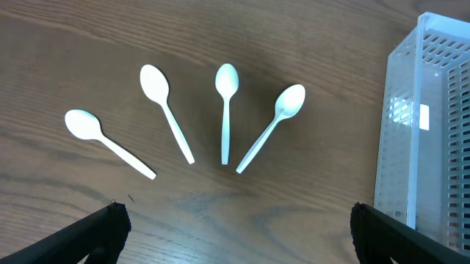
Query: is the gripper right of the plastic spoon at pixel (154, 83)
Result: Yes
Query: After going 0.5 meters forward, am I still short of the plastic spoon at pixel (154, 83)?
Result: No
